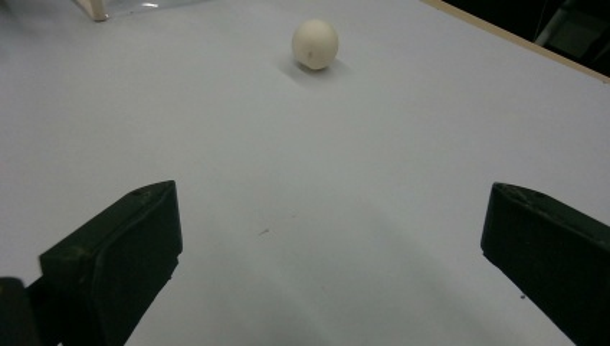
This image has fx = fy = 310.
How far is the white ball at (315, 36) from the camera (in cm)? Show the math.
Physical size ≈ 3.9 cm
Edges: (315, 19), (315, 68)
Size in the image = 68 - 19 = 49 px
Depth = focal length * physical size / size in the image = 310 * 3.9 / 49 = 24.7 cm
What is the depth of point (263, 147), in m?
0.206
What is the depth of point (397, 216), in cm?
18.5
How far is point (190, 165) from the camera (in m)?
0.189
